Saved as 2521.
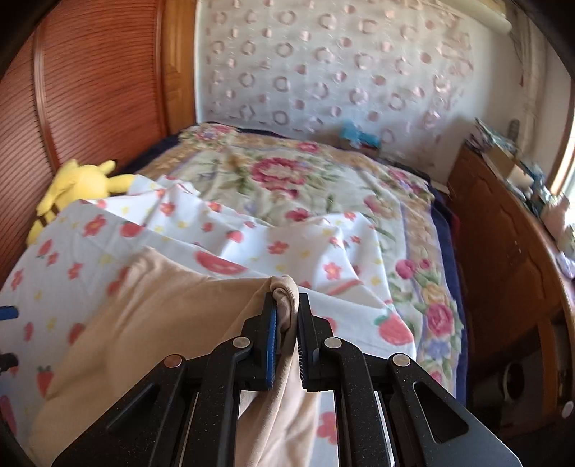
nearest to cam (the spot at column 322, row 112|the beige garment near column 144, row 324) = The beige garment near column 144, row 324.
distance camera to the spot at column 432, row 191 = 95cm.
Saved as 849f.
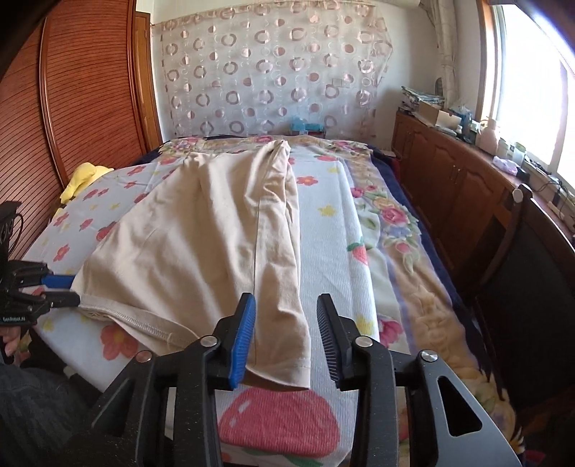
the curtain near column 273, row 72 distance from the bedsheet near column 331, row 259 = 204cm.
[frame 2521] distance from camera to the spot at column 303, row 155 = 103cm.
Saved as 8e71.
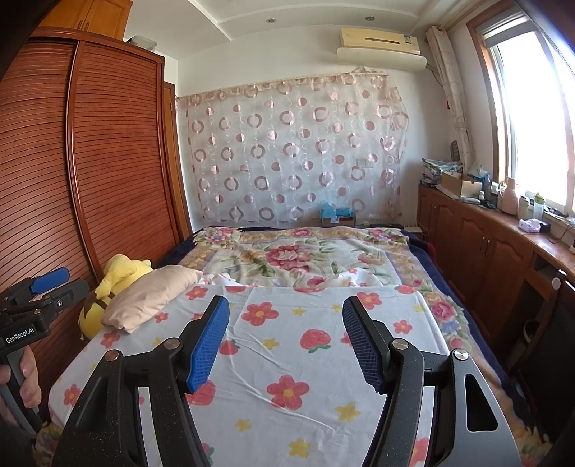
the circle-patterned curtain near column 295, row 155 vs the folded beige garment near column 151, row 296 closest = The folded beige garment.
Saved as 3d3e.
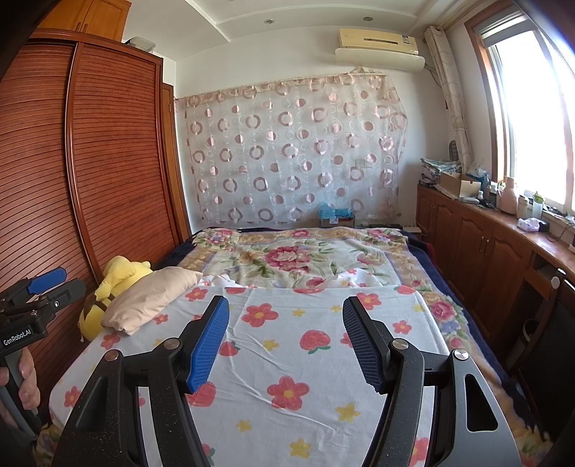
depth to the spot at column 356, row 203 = 201cm.
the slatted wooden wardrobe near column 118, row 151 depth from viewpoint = 81cm.
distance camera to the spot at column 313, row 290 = 46cm.
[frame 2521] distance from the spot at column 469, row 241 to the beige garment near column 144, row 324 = 160cm.
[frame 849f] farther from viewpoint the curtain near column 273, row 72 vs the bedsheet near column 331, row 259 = The curtain.
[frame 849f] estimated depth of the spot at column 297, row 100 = 172cm.
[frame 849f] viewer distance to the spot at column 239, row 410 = 12cm.
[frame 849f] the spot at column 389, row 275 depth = 52cm.
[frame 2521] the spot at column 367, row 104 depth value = 136cm.
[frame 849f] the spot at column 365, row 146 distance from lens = 127cm.
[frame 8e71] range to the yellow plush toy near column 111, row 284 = 55cm.
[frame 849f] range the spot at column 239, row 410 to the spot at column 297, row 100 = 215cm.
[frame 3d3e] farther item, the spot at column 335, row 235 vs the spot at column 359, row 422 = The spot at column 335, row 235.
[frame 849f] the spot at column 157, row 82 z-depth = 153cm.
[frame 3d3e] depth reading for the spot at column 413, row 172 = 182cm.
